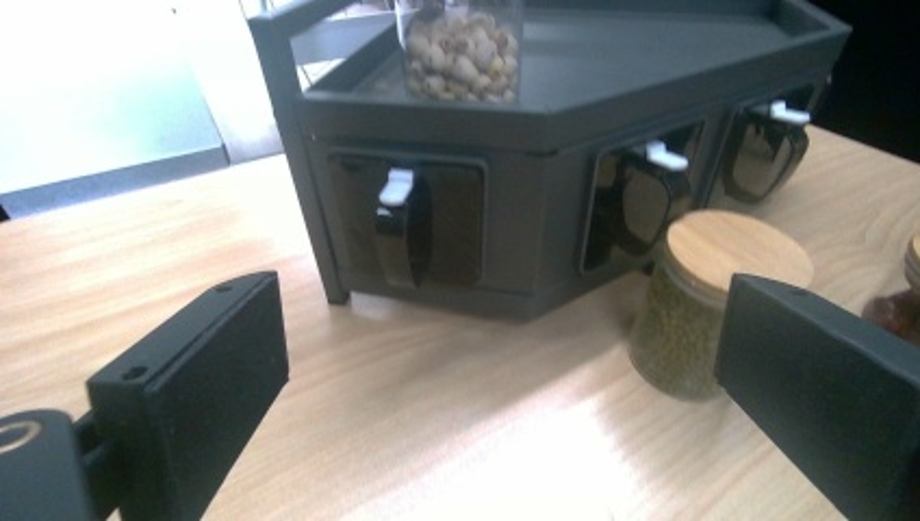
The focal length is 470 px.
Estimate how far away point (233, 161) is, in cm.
167.3
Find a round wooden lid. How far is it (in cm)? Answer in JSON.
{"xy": [723, 244], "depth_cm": 23.7}
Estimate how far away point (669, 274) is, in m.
0.237
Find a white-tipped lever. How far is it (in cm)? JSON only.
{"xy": [393, 194], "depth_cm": 22.4}
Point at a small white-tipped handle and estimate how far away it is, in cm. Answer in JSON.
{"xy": [793, 116], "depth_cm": 28.1}
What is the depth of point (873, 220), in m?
0.402
